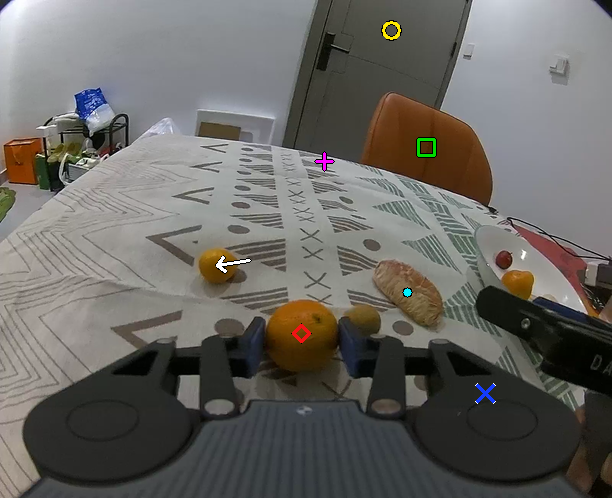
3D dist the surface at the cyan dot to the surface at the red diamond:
12.2 centimeters
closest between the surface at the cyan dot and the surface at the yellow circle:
the surface at the cyan dot
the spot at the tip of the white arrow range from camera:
18.7 centimeters
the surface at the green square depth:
73.7 centimeters
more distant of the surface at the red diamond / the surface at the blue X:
the surface at the red diamond
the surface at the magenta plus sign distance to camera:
45.7 centimeters
